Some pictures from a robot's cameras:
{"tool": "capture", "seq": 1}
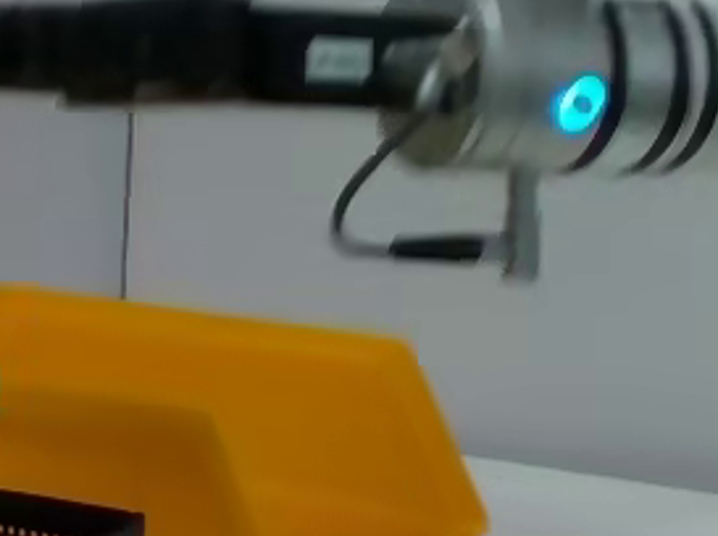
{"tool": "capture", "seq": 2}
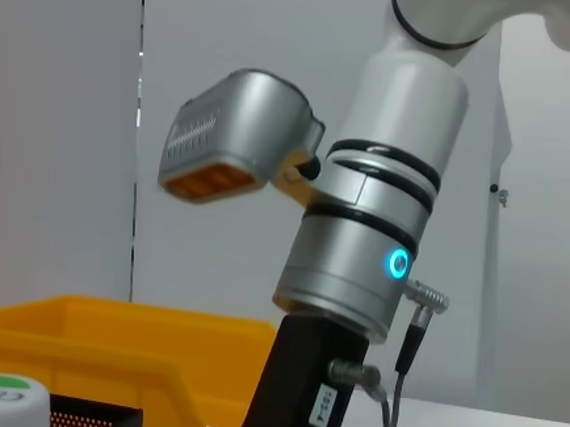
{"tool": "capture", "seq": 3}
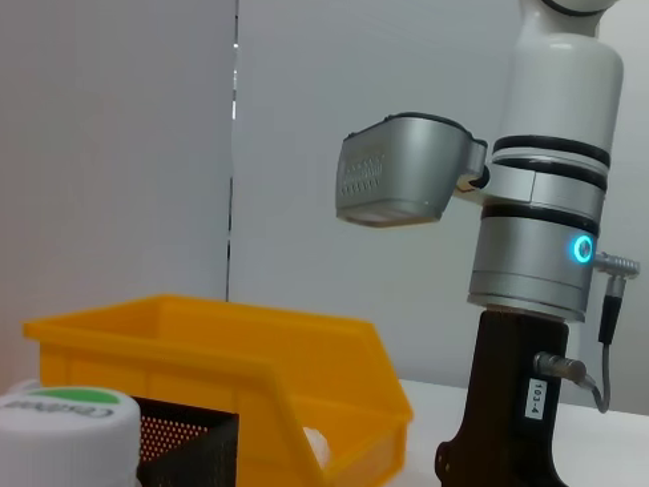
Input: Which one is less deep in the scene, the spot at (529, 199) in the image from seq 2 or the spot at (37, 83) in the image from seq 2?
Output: the spot at (37, 83) in the image from seq 2
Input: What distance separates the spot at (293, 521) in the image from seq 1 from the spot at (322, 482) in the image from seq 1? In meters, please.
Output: around 0.018 m
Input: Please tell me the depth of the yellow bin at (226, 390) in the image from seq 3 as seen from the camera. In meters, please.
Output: around 0.458 m
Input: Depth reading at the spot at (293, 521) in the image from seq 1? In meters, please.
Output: around 0.584 m
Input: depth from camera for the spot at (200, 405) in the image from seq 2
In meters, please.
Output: around 0.577 m
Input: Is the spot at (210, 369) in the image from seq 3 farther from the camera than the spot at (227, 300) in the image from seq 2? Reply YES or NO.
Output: NO
